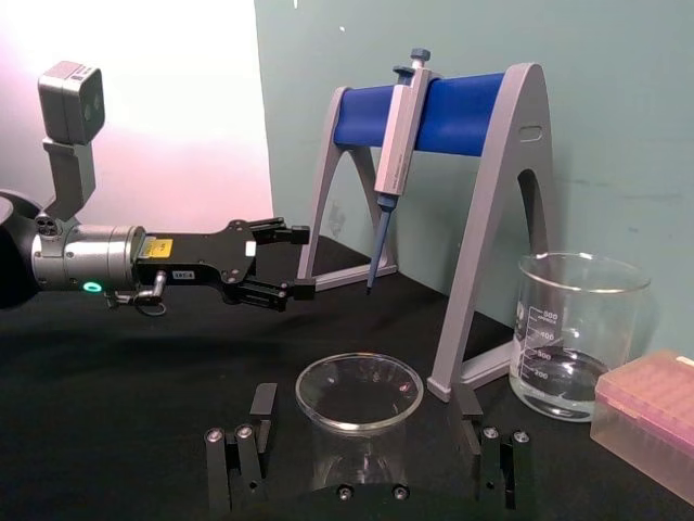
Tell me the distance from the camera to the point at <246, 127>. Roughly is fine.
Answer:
41 inches.
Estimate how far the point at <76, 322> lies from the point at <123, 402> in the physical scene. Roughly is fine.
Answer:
8 inches.
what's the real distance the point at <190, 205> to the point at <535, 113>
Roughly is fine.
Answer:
35 inches.
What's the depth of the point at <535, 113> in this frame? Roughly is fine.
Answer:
13 inches.
